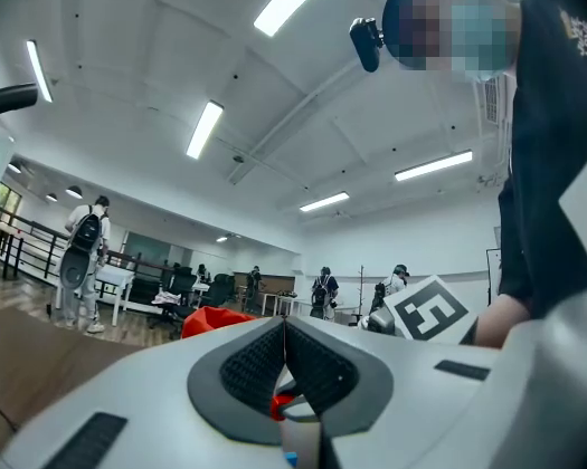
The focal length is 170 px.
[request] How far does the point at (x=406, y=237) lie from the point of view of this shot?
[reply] 11.1 ft
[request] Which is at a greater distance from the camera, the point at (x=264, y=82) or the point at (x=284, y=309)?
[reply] the point at (x=284, y=309)
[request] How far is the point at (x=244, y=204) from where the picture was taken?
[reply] 13.8 ft
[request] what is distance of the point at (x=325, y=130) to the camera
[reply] 8.3 ft
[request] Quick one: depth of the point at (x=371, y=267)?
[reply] 12.4 ft
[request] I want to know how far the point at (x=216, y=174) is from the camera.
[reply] 12.4 ft
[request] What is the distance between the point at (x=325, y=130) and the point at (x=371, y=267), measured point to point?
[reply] 10.1 ft
